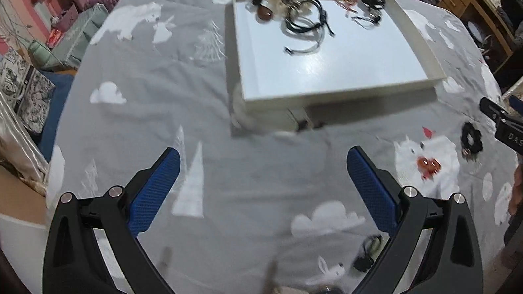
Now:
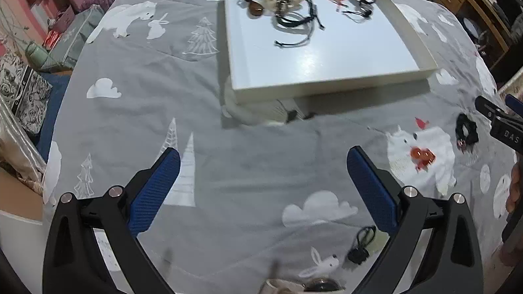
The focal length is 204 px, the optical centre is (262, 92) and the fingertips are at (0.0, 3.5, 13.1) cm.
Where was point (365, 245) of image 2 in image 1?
[371, 253]
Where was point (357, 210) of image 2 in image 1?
[364, 220]
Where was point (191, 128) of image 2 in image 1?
[199, 136]
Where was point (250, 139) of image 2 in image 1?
[259, 149]
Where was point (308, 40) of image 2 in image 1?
[318, 47]
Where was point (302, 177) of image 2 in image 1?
[311, 187]
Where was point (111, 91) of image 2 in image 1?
[115, 96]
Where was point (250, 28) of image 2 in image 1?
[259, 33]
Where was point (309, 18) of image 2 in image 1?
[319, 24]
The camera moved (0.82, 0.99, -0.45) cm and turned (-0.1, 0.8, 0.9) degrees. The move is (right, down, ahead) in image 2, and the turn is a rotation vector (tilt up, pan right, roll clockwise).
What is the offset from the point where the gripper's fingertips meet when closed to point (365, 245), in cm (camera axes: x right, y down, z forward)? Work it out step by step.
Same point in image 1: (371, 253)
Lens distortion: too large to triangulate
Estimated depth ≈ 15.3 cm
Right of the camera ≈ 11.2 cm
Down from the camera ≈ 16.6 cm
From the fingertips = (right, down, depth) − fingertips = (11.2, 16.6, 15.3) − (0.0, 3.5, 13.1) = (11.2, 13.1, 2.2) cm
Between the fingers? no
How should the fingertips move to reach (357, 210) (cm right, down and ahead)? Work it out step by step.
Same point in image 1: (364, 220)
Lens distortion: too large to triangulate
Estimated depth ≈ 17.6 cm
Right of the camera ≈ 10.3 cm
Down from the camera ≈ 12.7 cm
From the fingertips = (right, down, depth) − fingertips = (10.3, 12.7, 17.6) − (0.0, 3.5, 13.1) = (10.3, 9.2, 4.5) cm
Between the fingers? no
